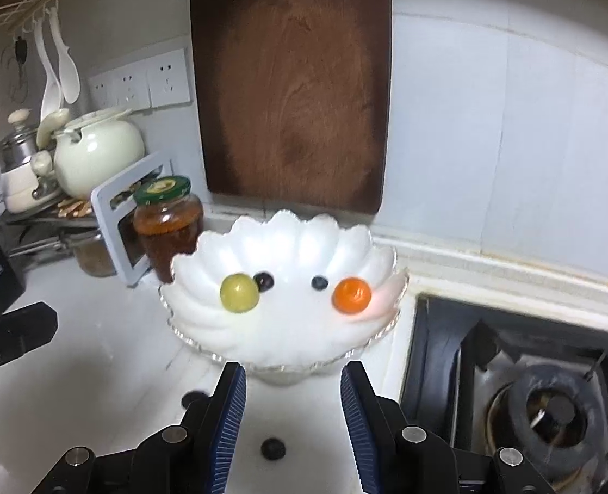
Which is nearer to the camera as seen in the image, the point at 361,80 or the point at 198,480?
the point at 198,480

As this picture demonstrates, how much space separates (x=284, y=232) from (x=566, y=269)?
438 millimetres

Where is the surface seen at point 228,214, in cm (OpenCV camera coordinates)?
(-12.7, -5.6, 56.1)

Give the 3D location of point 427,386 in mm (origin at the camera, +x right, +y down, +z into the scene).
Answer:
(130, 142, 310)

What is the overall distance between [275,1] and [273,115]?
0.503 ft

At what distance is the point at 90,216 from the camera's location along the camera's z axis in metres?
0.411

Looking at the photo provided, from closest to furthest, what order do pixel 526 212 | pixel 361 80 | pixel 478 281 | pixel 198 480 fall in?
pixel 198 480, pixel 361 80, pixel 526 212, pixel 478 281

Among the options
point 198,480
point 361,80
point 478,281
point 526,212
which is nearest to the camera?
point 198,480

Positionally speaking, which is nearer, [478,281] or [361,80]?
[361,80]

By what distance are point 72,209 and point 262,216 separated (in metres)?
0.313

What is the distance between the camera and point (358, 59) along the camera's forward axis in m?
0.339

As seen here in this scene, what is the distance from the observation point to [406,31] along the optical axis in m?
0.325

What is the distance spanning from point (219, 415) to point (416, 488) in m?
0.056

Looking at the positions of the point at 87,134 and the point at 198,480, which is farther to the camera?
the point at 87,134

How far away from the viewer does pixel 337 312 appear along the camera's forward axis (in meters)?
0.402

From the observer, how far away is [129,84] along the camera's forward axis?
0.477 m

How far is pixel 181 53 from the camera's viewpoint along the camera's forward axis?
421 millimetres

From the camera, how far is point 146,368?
1.115 ft

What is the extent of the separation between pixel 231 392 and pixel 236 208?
476mm

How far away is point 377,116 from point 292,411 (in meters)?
0.333

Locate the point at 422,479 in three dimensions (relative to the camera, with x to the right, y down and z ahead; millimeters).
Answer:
(26, 49, 56)

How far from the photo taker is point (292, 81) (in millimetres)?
379

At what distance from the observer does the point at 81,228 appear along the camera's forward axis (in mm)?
433
